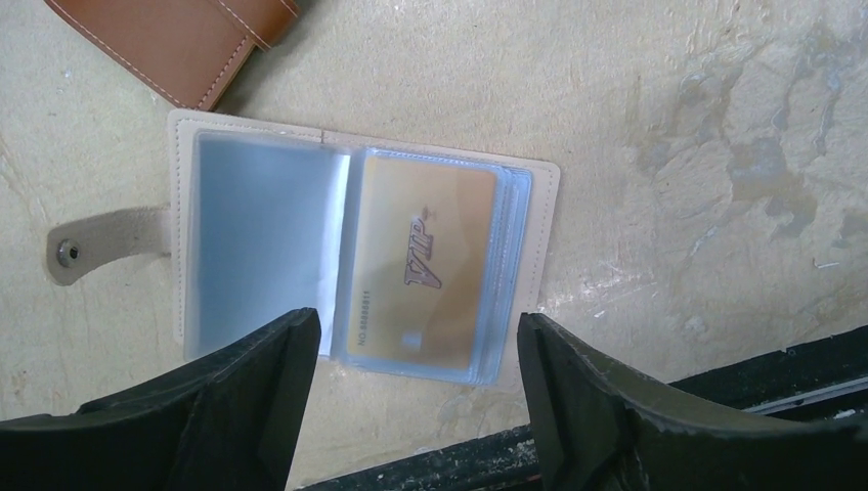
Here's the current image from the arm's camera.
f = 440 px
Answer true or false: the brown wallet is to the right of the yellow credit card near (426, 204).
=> false
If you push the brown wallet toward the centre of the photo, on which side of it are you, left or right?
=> left
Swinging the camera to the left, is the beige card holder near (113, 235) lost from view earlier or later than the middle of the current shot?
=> later
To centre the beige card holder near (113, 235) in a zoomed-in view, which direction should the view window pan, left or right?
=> left
